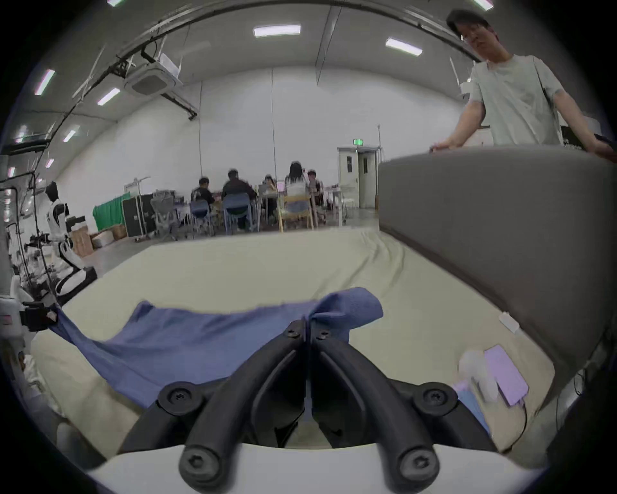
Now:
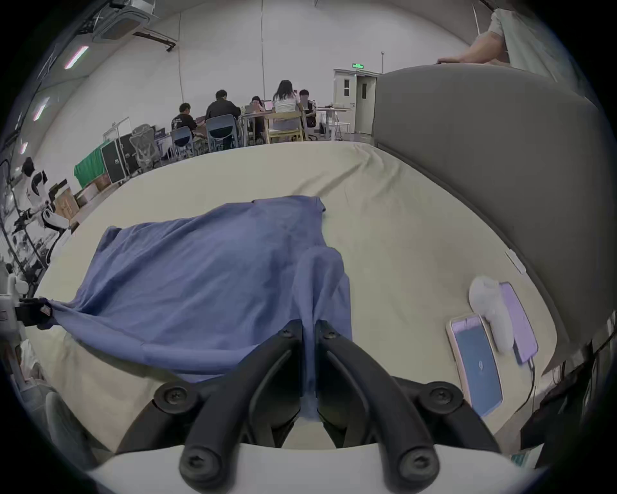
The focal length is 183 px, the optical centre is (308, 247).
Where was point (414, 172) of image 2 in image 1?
[416, 256]
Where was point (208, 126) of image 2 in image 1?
[225, 203]
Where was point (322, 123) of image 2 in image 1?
[329, 201]
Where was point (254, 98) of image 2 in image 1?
[267, 177]
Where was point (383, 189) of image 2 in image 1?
[390, 283]
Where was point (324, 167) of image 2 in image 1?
[337, 263]
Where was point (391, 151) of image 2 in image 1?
[395, 235]
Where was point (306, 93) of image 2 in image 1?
[313, 173]
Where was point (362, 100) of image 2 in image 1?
[364, 175]
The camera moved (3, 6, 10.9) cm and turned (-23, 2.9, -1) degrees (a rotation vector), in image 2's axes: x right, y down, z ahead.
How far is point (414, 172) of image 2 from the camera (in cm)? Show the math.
In image 1: (416, 256)
Lens distortion: too large to triangulate
Depth ≈ 65.6 cm
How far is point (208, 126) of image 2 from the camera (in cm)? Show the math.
In image 1: (225, 203)
Lens distortion: too large to triangulate
Depth ≈ 214.4 cm
